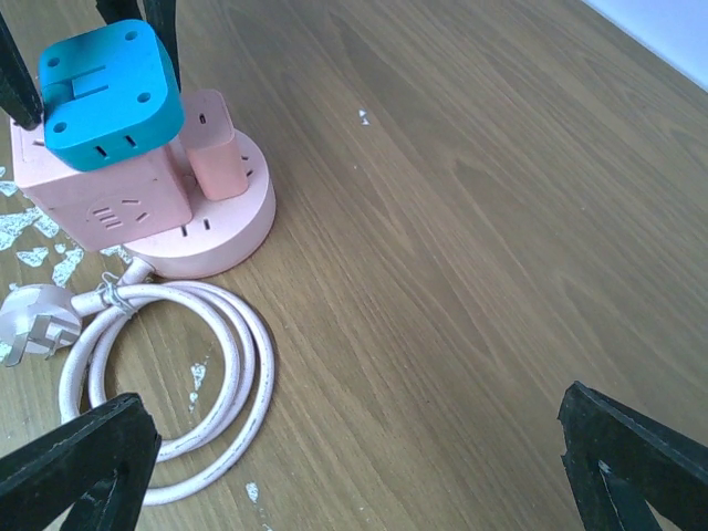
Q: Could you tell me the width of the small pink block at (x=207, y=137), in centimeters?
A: A grasp on the small pink block at (x=207, y=137) requires a jaw opening of about 2.6 cm.
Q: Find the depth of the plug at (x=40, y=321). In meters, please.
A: The z-distance from the camera to the plug at (x=40, y=321) is 0.216 m.
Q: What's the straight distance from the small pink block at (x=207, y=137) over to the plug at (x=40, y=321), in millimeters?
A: The vector from the small pink block at (x=207, y=137) to the plug at (x=40, y=321) has a length of 126 mm.
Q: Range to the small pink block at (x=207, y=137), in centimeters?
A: The depth of the small pink block at (x=207, y=137) is 21.8 cm.
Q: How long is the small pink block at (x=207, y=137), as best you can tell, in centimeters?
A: At full length, the small pink block at (x=207, y=137) measures close to 5.7 cm.
